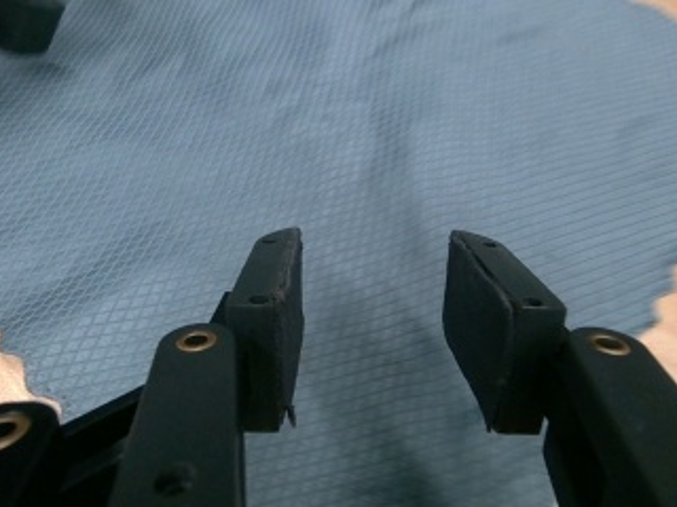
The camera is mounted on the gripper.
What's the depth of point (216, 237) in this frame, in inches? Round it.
5 inches, roughly.
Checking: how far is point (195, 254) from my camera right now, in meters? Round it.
Roughly 0.13 meters from the viewpoint.
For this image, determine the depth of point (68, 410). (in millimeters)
About 108 millimeters.
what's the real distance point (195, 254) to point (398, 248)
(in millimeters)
My estimate is 57 millimeters.
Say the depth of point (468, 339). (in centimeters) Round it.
9 centimeters from the camera.
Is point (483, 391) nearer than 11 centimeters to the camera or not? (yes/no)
Yes.
